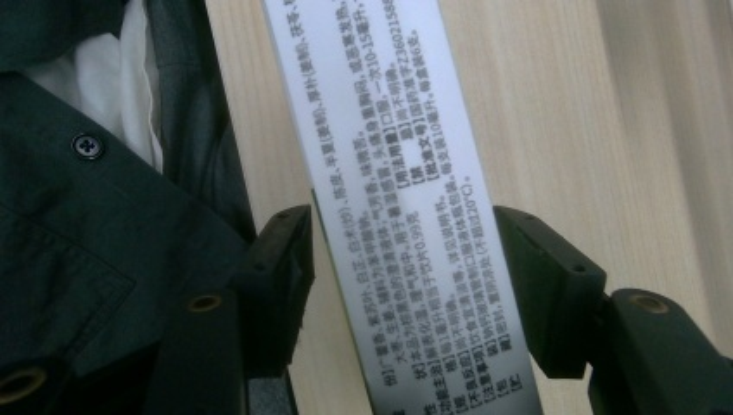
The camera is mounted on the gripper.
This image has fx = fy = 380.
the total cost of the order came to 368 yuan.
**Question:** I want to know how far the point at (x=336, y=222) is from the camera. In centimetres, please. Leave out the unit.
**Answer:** 6.0

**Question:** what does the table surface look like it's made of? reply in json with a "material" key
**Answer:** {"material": "wood"}

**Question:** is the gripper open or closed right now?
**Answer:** open, at least partly

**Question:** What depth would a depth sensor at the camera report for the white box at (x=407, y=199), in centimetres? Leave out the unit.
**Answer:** 6.0

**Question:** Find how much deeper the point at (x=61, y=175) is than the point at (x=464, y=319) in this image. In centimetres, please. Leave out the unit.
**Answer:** 14.3

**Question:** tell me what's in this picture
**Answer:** a long white box printed with chinese text sits between two black gripper fingers over a pale wooden surface, with dark green clothing on the left.

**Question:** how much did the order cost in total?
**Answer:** the order cost 368 yuan in total.

